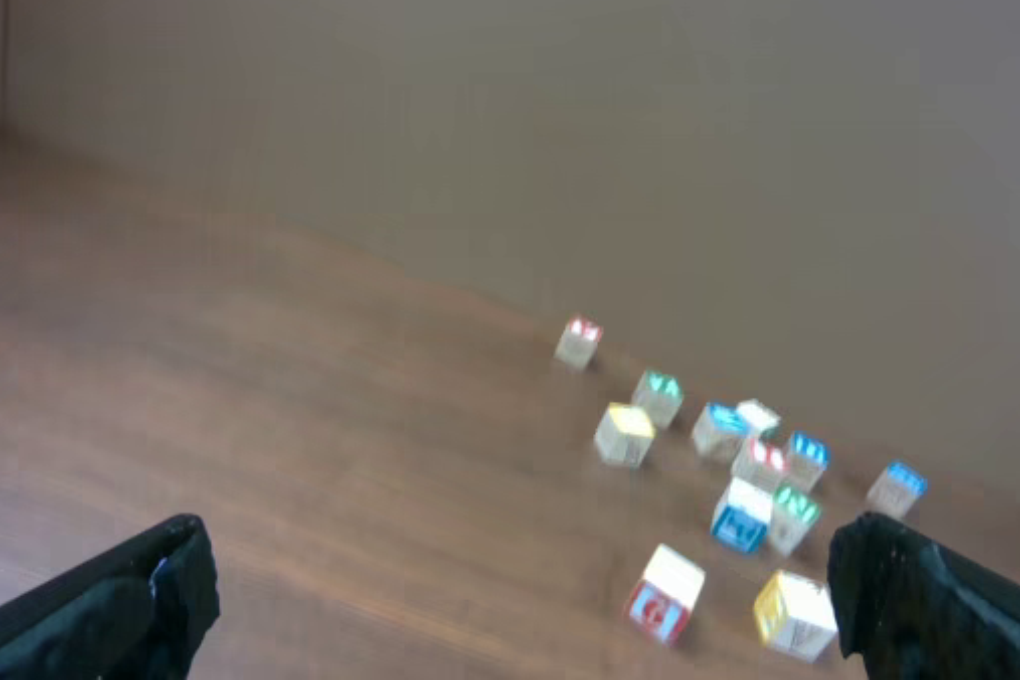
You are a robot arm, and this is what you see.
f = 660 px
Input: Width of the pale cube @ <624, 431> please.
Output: 1.5 inches.
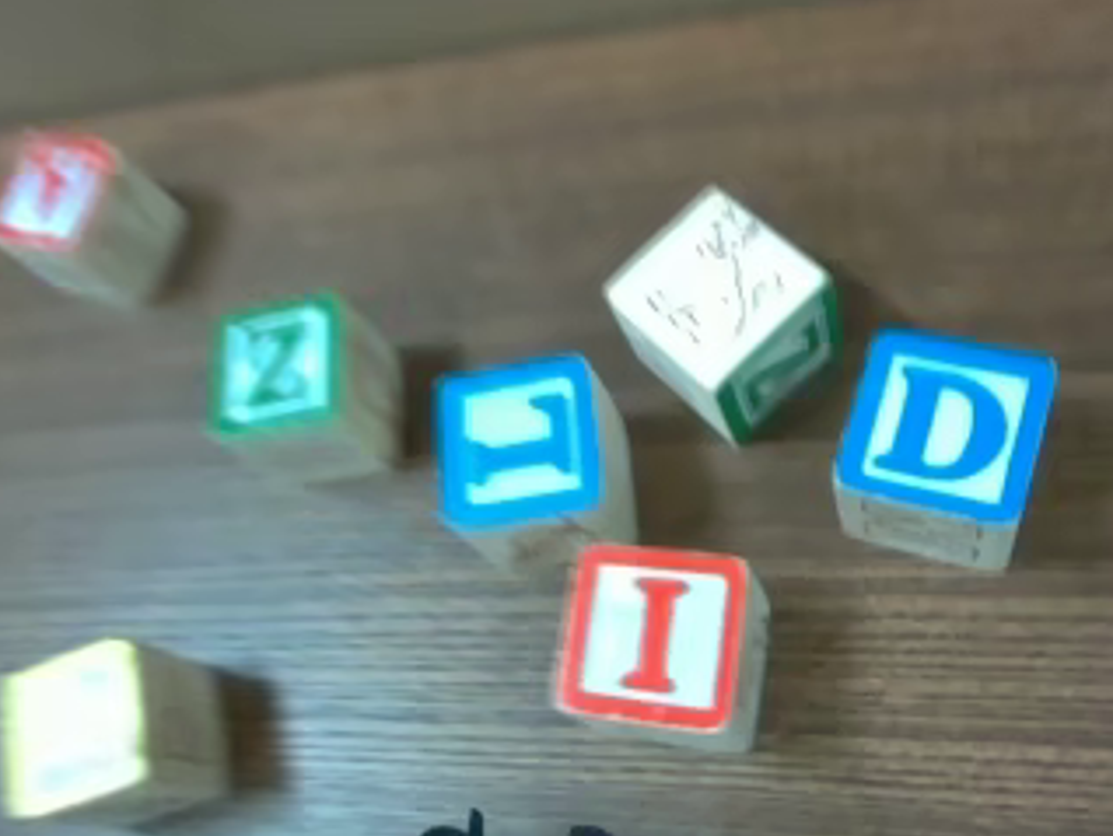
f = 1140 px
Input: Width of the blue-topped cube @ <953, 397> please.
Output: 1.2 inches.
